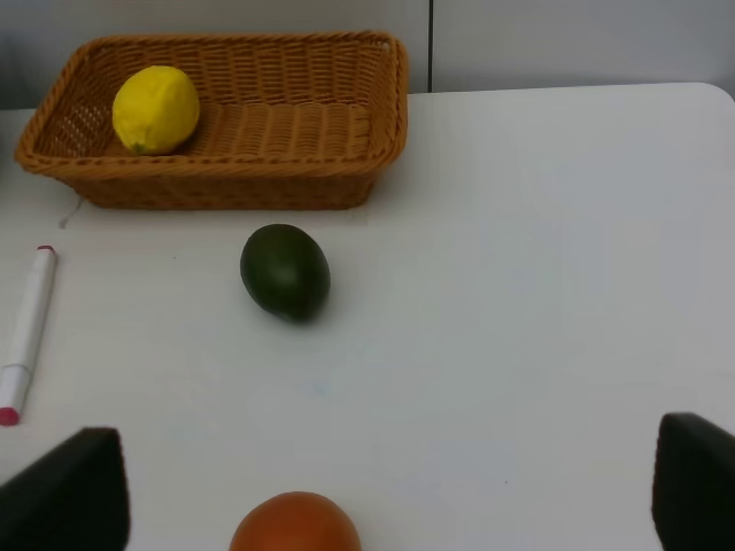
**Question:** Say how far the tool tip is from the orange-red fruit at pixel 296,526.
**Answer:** Roughly 0.235 m

